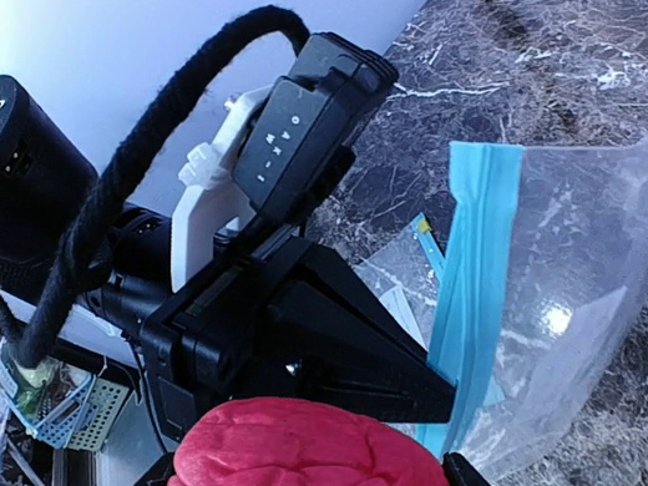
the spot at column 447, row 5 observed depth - 563 mm.
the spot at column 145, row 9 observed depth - 519 mm.
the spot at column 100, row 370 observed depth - 705 mm.
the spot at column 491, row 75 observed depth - 426 mm.
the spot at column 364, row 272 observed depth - 434 mm.
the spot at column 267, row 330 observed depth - 134 mm.
